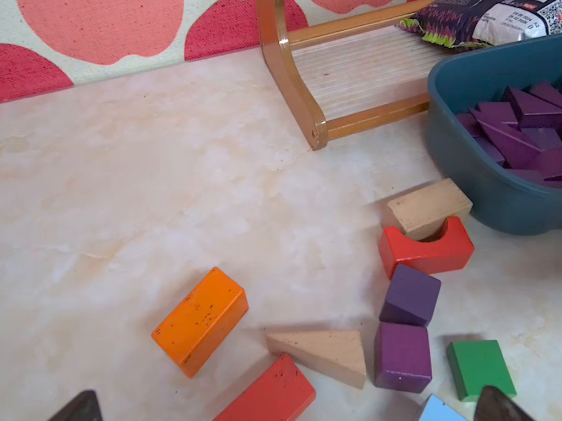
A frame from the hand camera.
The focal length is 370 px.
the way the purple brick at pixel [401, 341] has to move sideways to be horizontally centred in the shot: left.
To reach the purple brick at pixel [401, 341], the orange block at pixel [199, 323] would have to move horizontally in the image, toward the right.
